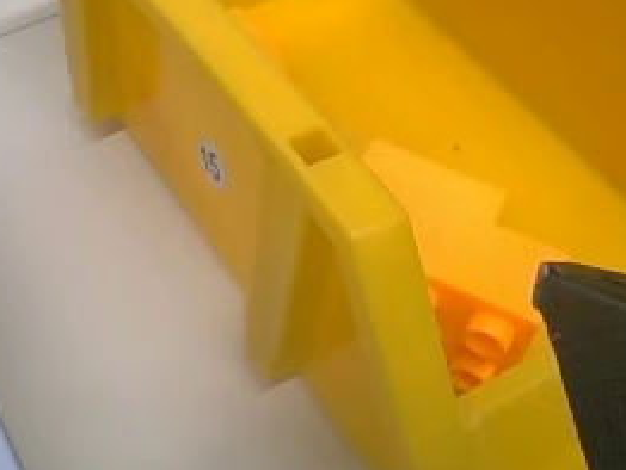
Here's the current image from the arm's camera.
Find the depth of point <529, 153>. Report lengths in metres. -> 0.259 metres
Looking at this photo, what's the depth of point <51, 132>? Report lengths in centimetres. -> 25.5 centimetres
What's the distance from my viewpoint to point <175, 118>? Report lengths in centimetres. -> 21.4 centimetres
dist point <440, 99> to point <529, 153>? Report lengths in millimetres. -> 28 millimetres
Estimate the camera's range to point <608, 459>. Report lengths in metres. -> 0.096 metres
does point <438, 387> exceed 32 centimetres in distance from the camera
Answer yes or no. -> No
